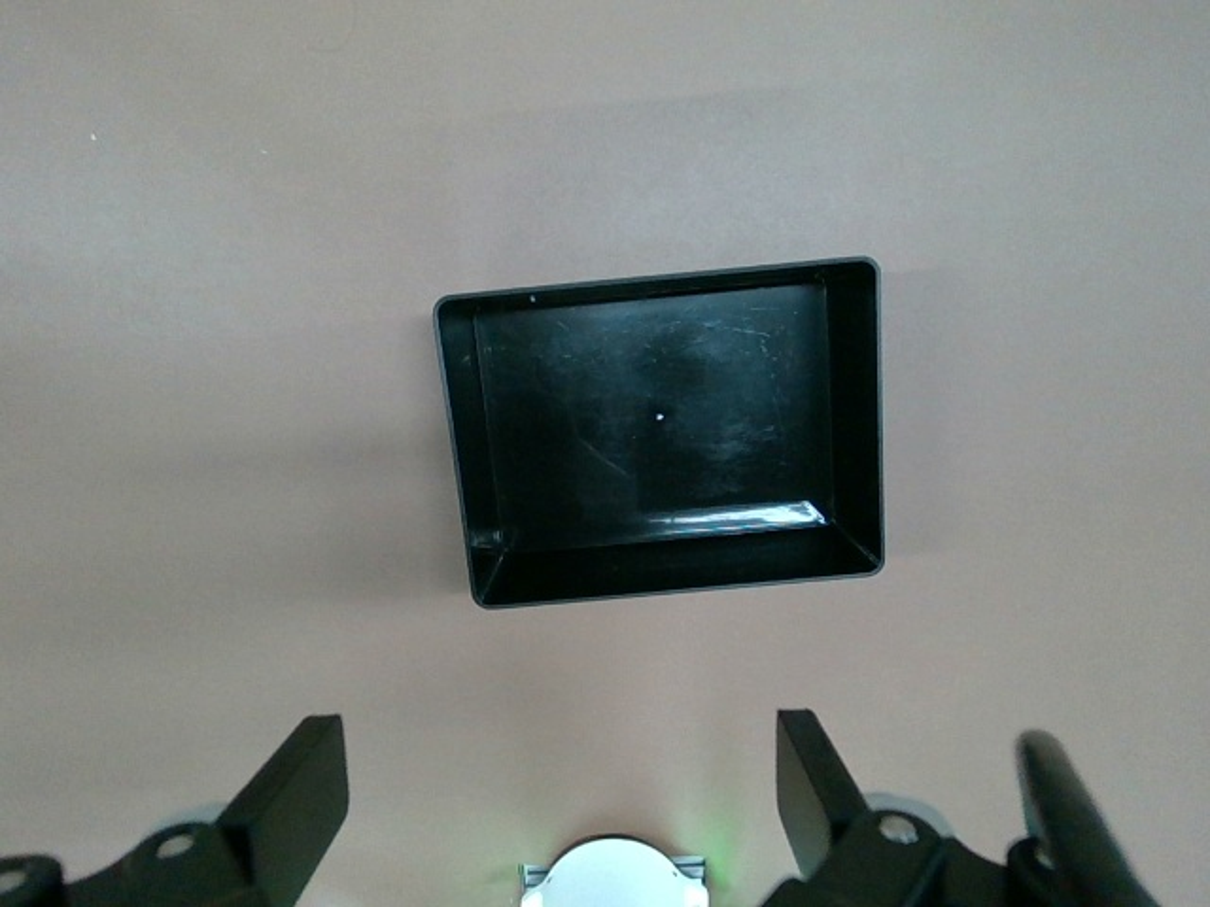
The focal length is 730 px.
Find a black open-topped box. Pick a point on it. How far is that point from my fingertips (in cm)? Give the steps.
Where the fingertips would meet: pixel (561, 722), depth: about 16.4 cm
Black open-topped box: pixel (666, 433), depth: about 64.5 cm
Forward = object depth - fingertip depth = 64.5 - 16.4 = 48.1 cm
Right of the fingertips: about 6.1 cm
Down from the fingertips: about -8.0 cm
Total distance = sqrt(forward^2 + right^2 + down^2) = sqrt(48.1^2 + 6.1^2 + (-8.0)^2) = 49.1 cm
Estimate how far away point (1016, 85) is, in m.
0.58
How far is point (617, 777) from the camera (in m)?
0.71
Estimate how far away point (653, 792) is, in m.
0.72
